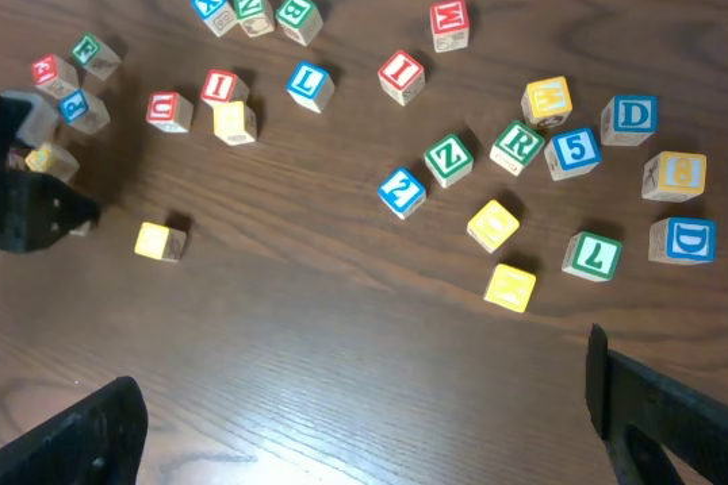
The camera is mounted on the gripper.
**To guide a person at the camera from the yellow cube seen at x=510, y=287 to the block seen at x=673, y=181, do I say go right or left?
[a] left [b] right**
b

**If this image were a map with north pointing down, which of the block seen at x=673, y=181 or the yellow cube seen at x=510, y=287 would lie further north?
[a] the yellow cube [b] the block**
a

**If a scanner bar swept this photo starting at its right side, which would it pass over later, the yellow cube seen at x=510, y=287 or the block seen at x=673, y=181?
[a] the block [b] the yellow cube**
b

